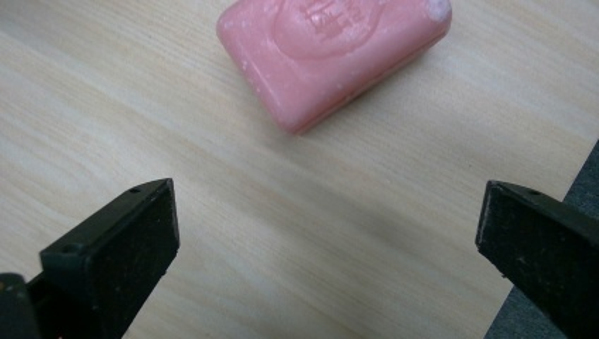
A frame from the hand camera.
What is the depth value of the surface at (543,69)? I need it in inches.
5.1
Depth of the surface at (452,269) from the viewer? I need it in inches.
5.2
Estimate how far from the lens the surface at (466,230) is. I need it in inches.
5.2
